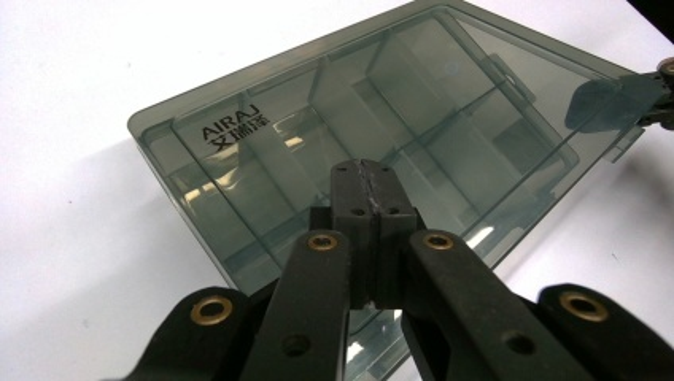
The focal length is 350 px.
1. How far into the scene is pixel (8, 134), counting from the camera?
The distance from the camera to pixel (8, 134) is 6.5 in.
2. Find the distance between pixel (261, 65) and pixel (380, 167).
A string stretched from pixel (261, 65) to pixel (380, 167) would measure 3.6 in.
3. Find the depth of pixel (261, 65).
In this image, the depth of pixel (261, 65) is roughly 6.7 in.
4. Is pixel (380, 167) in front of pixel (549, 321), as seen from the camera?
No
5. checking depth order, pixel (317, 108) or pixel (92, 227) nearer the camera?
Of pixel (317, 108) and pixel (92, 227), the lower depth value goes to pixel (92, 227).
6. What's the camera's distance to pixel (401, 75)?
From the lens, pixel (401, 75) is about 8.2 in away.
